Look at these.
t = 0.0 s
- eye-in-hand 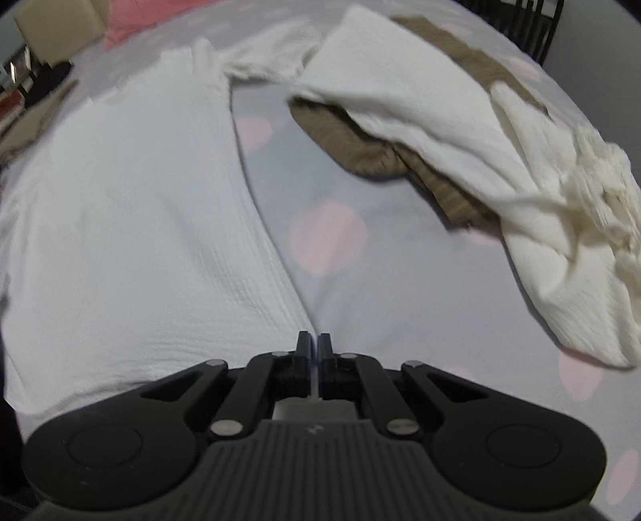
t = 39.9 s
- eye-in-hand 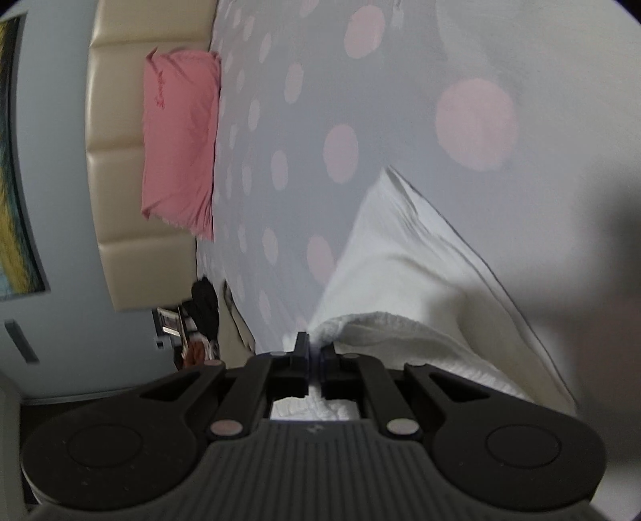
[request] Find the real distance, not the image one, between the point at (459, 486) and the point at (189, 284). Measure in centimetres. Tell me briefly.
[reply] roughly 169.6 cm
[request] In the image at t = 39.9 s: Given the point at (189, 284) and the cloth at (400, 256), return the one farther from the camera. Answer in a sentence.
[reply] The more distant is the point at (189, 284).
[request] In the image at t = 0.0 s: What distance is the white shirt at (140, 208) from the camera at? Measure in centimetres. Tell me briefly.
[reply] Roughly 30.1 cm.
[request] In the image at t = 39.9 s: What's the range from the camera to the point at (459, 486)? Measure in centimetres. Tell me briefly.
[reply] About 3.9 cm from the camera.
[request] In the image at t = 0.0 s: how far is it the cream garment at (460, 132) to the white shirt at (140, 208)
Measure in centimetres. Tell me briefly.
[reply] approx 34.7 cm
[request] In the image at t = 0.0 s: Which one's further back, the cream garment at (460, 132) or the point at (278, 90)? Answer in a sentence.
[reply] The point at (278, 90) is the farther one.
